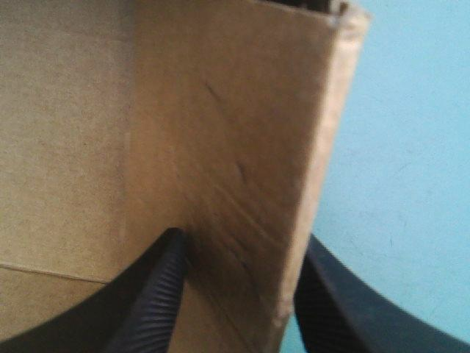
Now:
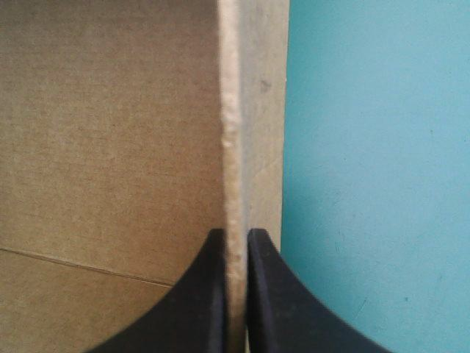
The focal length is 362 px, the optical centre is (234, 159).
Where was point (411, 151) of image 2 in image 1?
out of view
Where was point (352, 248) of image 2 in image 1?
[417, 245]
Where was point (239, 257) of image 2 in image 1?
moved
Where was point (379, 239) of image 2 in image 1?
[464, 234]
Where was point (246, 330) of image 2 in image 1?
on the gripper
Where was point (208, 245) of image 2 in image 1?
on the gripper
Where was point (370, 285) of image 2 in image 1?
[434, 306]
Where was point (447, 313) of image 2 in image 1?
out of view
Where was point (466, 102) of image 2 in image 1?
out of view
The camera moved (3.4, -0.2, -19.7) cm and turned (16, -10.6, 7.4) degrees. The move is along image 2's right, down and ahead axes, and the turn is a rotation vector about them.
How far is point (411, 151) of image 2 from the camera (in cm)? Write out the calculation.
Match in image 1: out of view, so can't triangulate
Depth by eye ≈ 37.9 cm
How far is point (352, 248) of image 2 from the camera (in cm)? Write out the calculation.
Match in image 1: (417, 245)
Lens distortion: small
Without the rotation = (417, 245) rotated by (-16, 10.6, -7.4) degrees = (560, 346)
Shift in x = 560 − 352 = 208 px
Pixels from centre = 560 − 234 = 326 px
Depth = (focal length × move right − pixels from centre × move ahead) ÷ shift = (362 × 3.4 − 326 × (-19.7)) ÷ 208 = (1230.8 − (-6422.2)) ÷ 208 = 7653 ÷ 208 = 36.8 cm
